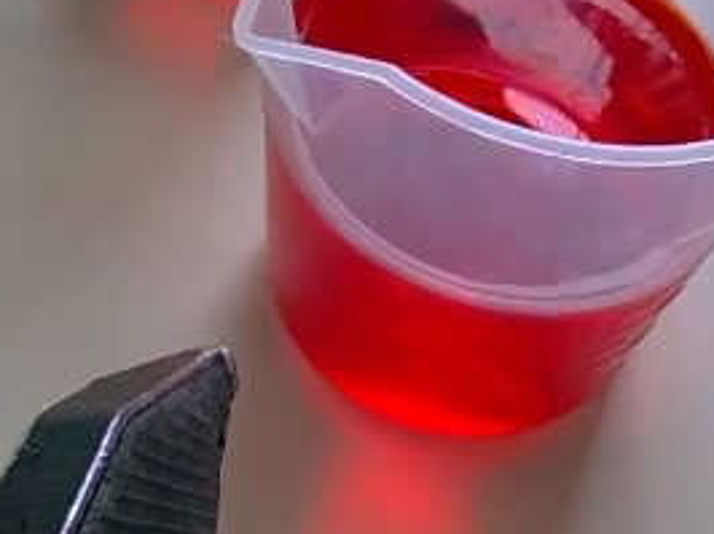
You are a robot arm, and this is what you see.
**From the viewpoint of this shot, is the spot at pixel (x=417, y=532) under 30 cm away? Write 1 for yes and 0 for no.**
1

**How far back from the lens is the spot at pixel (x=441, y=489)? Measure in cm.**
The camera is 22.3 cm from the spot at pixel (x=441, y=489).

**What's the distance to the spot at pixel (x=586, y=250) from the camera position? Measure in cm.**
15.3 cm, roughly.

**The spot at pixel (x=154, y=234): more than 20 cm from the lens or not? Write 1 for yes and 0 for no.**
1

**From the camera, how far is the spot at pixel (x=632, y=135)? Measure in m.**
It's 0.203 m away.

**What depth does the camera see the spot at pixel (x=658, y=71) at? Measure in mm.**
I'd say 201 mm.

